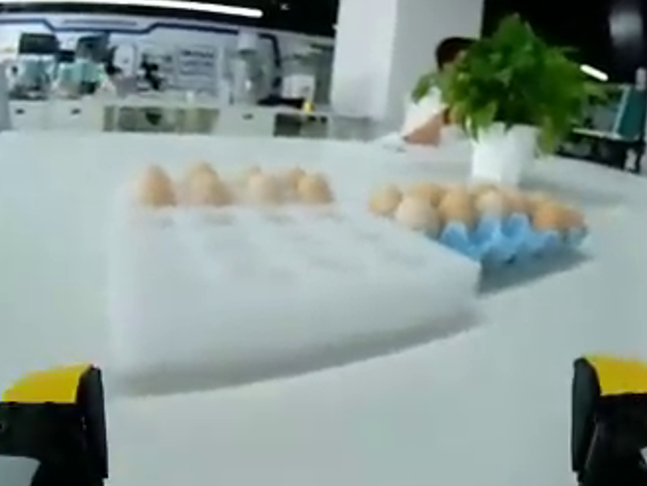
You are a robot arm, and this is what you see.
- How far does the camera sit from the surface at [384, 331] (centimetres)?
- 25.9 centimetres.
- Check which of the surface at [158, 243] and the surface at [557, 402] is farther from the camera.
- The surface at [158, 243].
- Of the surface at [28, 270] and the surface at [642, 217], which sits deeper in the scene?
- The surface at [642, 217].
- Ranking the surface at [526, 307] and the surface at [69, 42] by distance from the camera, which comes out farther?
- The surface at [69, 42].
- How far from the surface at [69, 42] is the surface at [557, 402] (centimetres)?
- 606.0 centimetres.
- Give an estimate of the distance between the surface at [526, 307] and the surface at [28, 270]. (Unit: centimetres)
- 38.0 centimetres.
